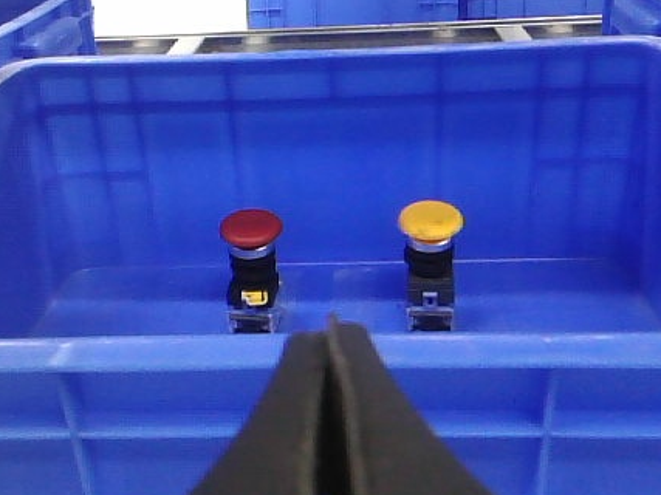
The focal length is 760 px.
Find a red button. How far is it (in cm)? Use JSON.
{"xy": [253, 226], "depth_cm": 46.6}
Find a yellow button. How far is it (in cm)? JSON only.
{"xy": [429, 221], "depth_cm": 45.5}
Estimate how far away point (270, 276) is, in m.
0.477
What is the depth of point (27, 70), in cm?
50.2
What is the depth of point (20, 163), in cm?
49.3
